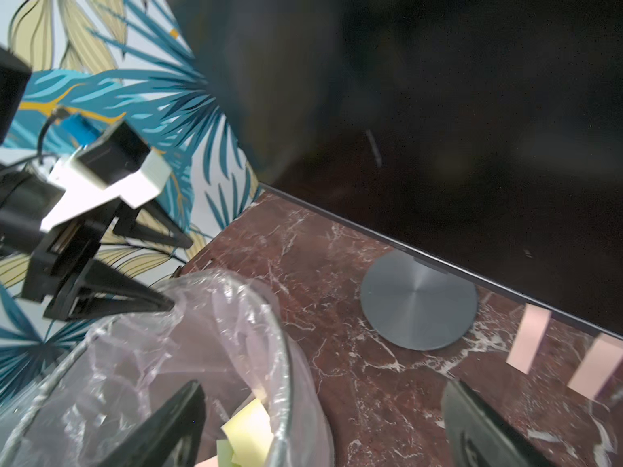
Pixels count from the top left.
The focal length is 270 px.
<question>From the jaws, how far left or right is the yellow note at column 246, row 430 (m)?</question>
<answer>Just about 0.098 m left.</answer>
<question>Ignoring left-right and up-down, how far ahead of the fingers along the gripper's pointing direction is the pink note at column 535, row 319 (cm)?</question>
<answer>15.5 cm along the approach axis.</answer>
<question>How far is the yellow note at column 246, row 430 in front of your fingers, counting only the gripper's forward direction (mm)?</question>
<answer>Around 144 mm forward.</answer>
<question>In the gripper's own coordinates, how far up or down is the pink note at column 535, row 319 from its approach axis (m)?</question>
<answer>Move the gripper 0.106 m down.</answer>
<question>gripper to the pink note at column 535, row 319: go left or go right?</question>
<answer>right</answer>
